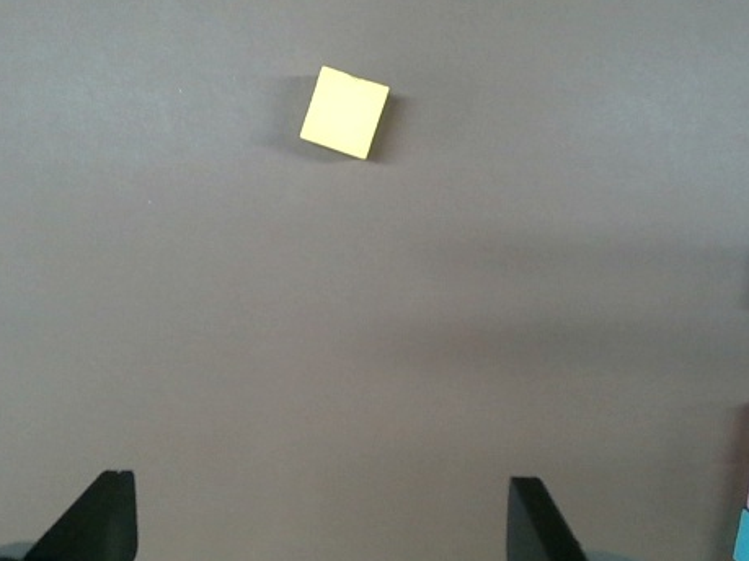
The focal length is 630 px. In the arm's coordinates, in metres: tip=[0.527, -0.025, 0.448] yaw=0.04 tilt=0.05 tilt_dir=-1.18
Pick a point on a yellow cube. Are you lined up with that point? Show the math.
Yellow cube: pixel (348, 105)
Where the gripper would land: (343, 270)
Gap right in the image ≈ 0.009 m
Gap up in the image ≈ 0.149 m
Image right, in the arm's axes = (cos(yaw), sin(yaw)) = (cos(0.04), sin(0.04)) = (0.999, 0.040)
Image up, in the arm's axes = (-sin(yaw), cos(yaw)) = (-0.040, 0.999)
Move = gap right × image right + gap up × image up = 0.009 × (0.999, 0.040) + 0.149 × (-0.040, 0.999) = (0.003, 0.149) m
Goal = tip + move = (0.527, -0.025) + (0.003, 0.149) = (0.530, 0.124) m
Distance to move = √(0.003² + 0.149²) = 0.149 m
Lined up (within 0.02 m)? 0.149 ≥ 0.02, so no
